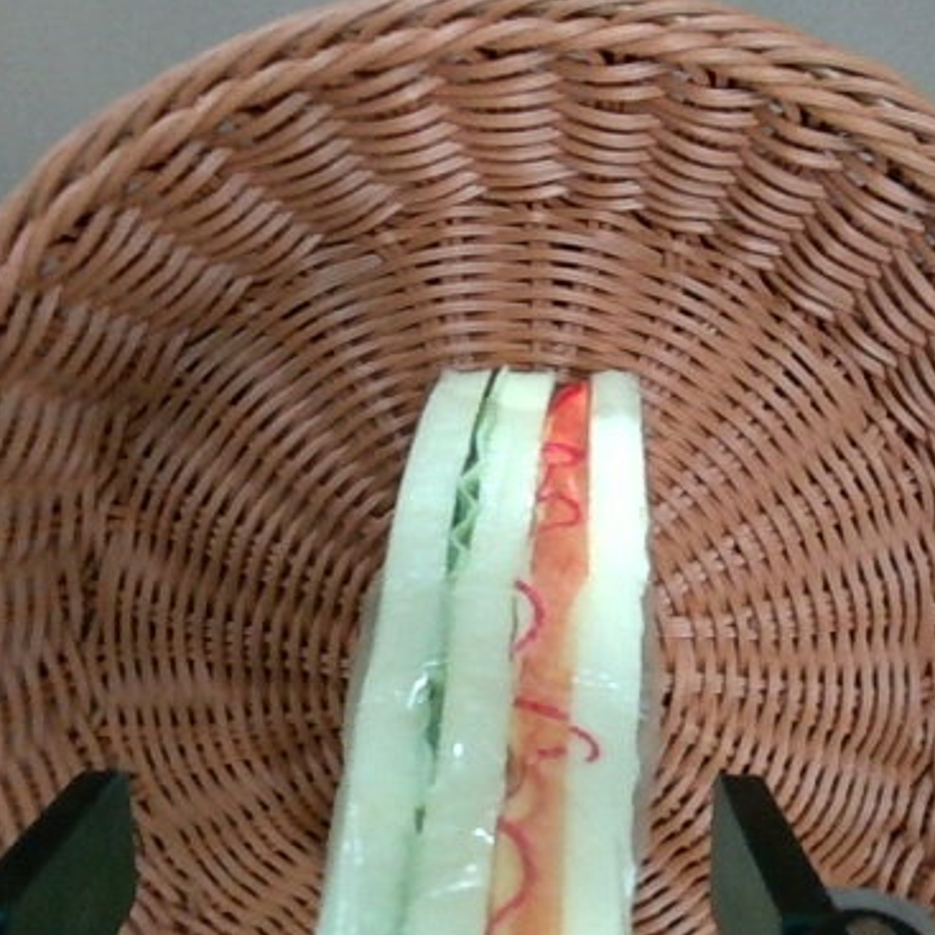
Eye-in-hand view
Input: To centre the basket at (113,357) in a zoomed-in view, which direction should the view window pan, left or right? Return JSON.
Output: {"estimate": "left"}
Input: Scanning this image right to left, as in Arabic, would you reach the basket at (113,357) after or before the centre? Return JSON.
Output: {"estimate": "after"}
